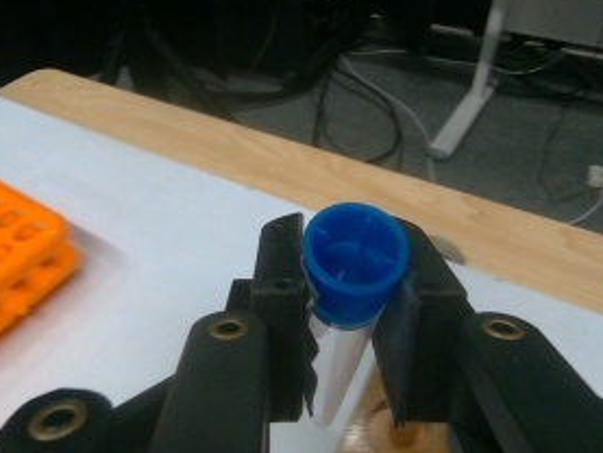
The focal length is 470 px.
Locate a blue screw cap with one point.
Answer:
[355,262]

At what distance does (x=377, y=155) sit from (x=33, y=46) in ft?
3.348

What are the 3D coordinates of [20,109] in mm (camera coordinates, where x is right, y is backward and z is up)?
(-298, -494, 124)

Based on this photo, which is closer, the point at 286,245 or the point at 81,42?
the point at 286,245

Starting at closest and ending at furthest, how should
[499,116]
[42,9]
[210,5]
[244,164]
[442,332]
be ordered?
[442,332]
[244,164]
[42,9]
[210,5]
[499,116]

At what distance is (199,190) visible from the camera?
39.1 cm

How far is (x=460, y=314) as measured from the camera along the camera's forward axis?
0.074 m

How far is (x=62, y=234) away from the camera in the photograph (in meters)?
0.298

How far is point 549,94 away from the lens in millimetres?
1659

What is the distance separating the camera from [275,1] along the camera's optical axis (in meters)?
1.402

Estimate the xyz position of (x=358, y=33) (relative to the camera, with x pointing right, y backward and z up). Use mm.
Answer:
(235, -1984, 805)

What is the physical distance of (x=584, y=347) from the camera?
0.279m

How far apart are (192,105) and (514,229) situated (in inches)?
55.99

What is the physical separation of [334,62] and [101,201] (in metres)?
1.616

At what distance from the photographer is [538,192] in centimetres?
131.1

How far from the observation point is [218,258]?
33.9cm

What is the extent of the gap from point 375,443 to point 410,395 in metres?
0.094

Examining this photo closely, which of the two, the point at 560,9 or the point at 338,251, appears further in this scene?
the point at 560,9
